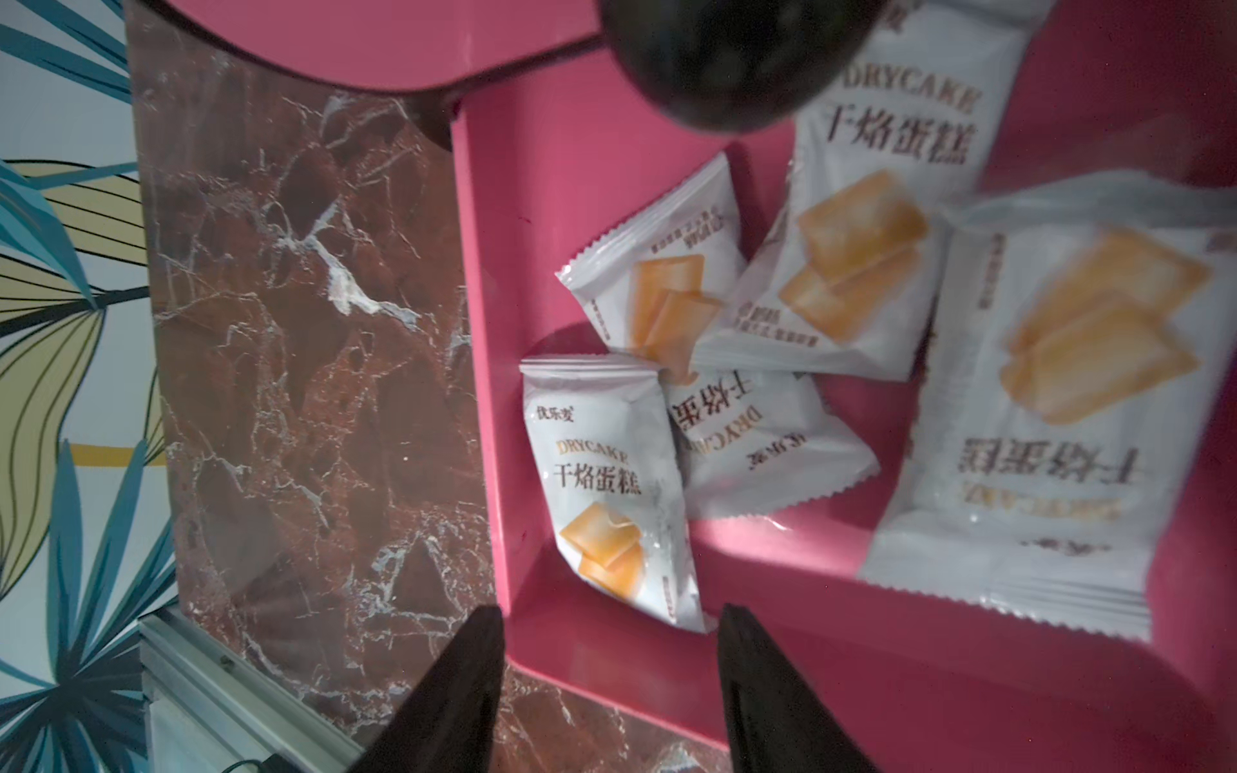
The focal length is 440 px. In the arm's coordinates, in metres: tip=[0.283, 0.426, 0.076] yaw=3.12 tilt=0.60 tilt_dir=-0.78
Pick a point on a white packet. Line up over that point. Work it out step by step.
White packet: at (1084, 328)
Where the gripper would land: (661, 563)
Error right in the picture ≈ 0.082 m
Error up in the picture ≈ 0.060 m
Picture right, in the arm's axes = (cos(yaw), sin(yaw)) = (cos(3.12), sin(3.12)) = (-1.000, 0.022)
Picture up, in the arm's axes = (-sin(yaw), cos(yaw)) = (-0.022, -1.000)
Move = error right × picture right + error up × picture up = 0.082 × (-1.000, 0.022) + 0.060 × (-0.022, -1.000) = (-0.083, -0.058) m
Target = tip + move = (0.283, 0.426) + (-0.083, -0.058) = (0.200, 0.368) m
Length of the move = √((-0.083)² + (-0.058)²) = 0.101 m
Already lined up (within 0.02 m)? 0.101 ≥ 0.02, so no
